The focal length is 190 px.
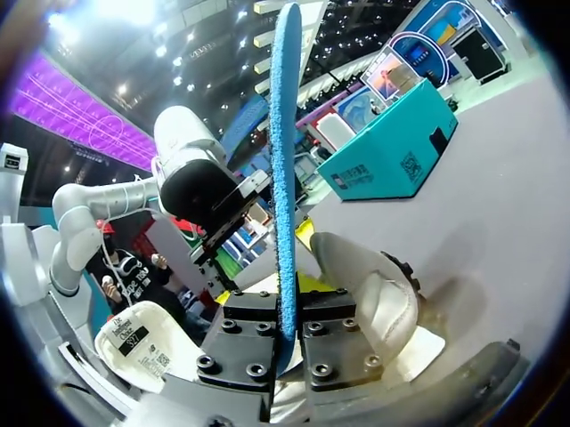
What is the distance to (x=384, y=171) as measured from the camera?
0.31 meters

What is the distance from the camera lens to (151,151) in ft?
18.68

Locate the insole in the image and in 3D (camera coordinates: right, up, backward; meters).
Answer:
(285, 178), at (-0.001, 0.009, -0.066)

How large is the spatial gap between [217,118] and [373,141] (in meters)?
7.96

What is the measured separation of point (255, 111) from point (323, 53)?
4.10 metres

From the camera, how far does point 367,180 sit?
0.38m

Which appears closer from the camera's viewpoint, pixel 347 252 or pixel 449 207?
pixel 347 252

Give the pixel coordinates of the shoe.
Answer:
(374, 294)

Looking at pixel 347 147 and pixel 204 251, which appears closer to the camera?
pixel 204 251

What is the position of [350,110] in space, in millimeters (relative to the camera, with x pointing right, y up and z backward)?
(2517, 3851, -6781)

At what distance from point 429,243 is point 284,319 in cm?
19.5

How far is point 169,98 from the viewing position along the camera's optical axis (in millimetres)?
4591

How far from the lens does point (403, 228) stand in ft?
0.79

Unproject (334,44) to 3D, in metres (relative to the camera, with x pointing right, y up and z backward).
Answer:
(1.940, 6.837, -5.746)

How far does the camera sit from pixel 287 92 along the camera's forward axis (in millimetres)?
59

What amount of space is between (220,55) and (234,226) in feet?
22.34

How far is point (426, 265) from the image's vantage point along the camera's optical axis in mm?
153

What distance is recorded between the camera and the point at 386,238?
0.26 metres

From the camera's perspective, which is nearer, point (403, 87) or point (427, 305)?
point (427, 305)
